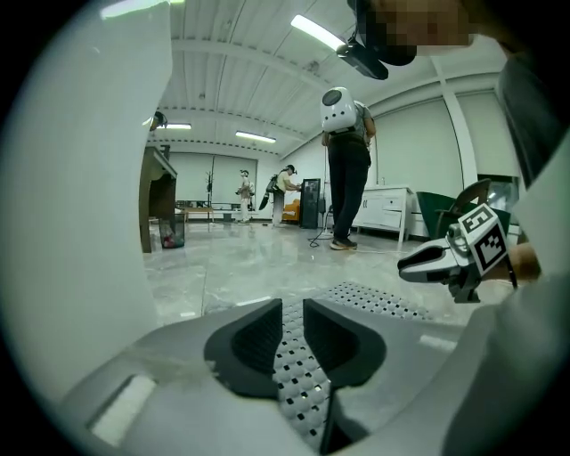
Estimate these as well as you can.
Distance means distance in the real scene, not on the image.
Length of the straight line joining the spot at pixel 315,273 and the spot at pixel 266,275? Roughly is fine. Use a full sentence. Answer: The estimated distance from the spot at pixel 266,275 to the spot at pixel 315,273 is 22 centimetres.
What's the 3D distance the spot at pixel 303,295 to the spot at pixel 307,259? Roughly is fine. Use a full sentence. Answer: A string stretched from the spot at pixel 303,295 to the spot at pixel 307,259 would measure 38 centimetres.
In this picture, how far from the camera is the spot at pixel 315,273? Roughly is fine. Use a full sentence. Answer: Measured from the camera, the spot at pixel 315,273 is 59 centimetres away.
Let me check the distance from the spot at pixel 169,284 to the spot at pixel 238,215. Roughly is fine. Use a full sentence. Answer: The segment joining the spot at pixel 169,284 and the spot at pixel 238,215 has a length of 423 centimetres.
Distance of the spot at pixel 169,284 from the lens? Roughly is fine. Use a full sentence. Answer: The range from the camera to the spot at pixel 169,284 is 39 centimetres.
